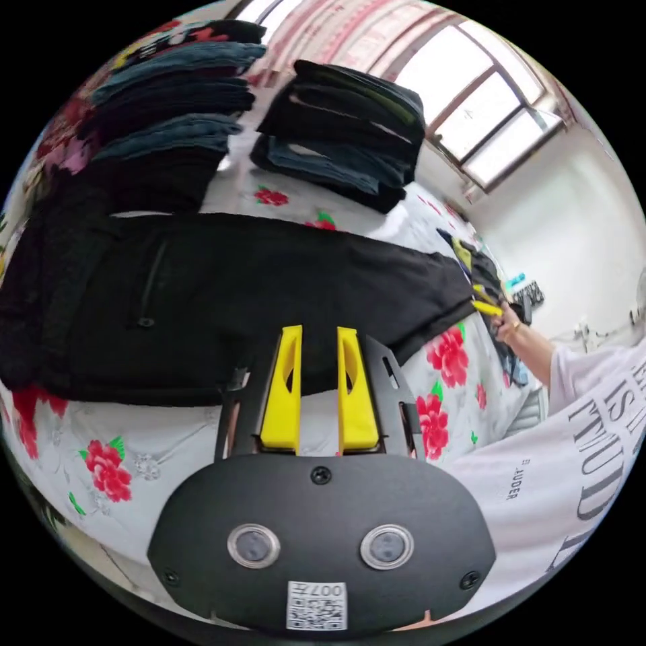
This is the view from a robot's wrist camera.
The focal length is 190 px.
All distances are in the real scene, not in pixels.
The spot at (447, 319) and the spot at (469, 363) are 16.4 cm apart.
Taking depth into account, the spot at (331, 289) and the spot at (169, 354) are 28.1 cm apart.
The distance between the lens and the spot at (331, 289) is 34.6 cm.
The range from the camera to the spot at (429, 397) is 36.4 cm.
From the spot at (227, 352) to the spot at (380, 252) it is 44.3 cm.
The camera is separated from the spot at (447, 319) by 50.6 cm.
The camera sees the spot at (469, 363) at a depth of 49.2 cm.
